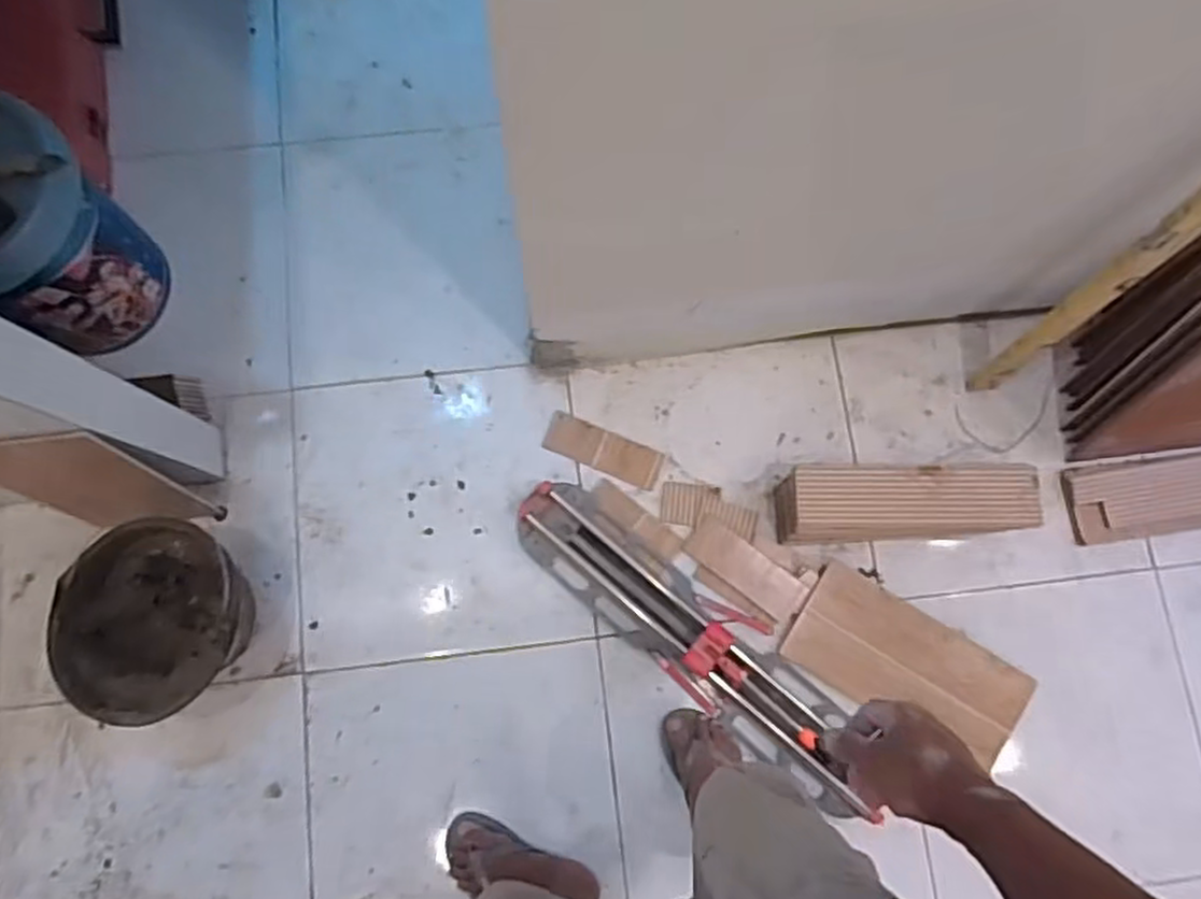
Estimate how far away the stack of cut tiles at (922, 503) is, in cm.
131.2
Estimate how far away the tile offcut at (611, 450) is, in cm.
140.1
